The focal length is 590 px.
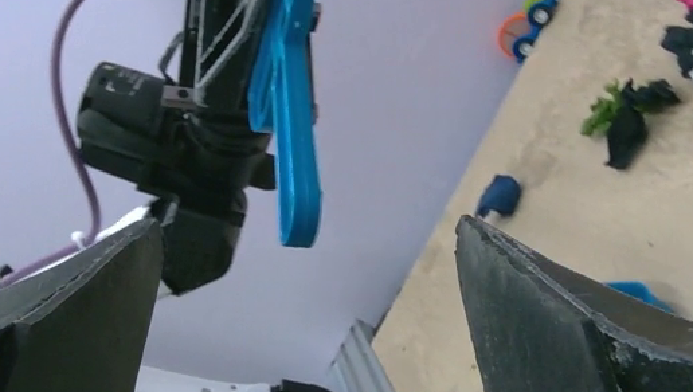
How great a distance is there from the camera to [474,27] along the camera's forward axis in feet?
2.669

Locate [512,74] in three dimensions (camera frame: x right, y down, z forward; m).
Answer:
(0.234, -0.174, 0.836)

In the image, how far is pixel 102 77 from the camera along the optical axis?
1.151 feet

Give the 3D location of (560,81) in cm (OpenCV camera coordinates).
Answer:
(24.1, -13.1, 66.9)

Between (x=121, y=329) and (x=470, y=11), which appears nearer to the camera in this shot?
(x=121, y=329)

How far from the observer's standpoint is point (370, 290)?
86.4cm

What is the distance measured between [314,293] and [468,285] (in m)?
0.732

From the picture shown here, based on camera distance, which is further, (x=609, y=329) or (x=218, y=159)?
(x=218, y=159)

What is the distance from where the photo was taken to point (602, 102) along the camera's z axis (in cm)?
54.8

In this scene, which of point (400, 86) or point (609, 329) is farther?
point (400, 86)

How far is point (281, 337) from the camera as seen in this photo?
2.801ft

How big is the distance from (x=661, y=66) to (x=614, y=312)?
50.7 centimetres

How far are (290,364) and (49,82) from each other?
0.512 metres

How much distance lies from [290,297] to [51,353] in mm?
772

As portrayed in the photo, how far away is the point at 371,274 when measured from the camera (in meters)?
0.859

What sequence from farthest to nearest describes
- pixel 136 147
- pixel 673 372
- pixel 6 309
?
pixel 136 147 > pixel 6 309 > pixel 673 372

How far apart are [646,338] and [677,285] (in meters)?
0.383

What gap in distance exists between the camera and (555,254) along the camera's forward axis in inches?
21.33

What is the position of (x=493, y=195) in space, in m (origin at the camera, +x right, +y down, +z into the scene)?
(0.156, -0.002, 0.638)

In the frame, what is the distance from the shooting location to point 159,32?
2.372 ft

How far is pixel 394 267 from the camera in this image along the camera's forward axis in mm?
863

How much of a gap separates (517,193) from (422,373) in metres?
0.222

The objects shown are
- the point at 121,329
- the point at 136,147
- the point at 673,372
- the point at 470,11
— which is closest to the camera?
the point at 673,372
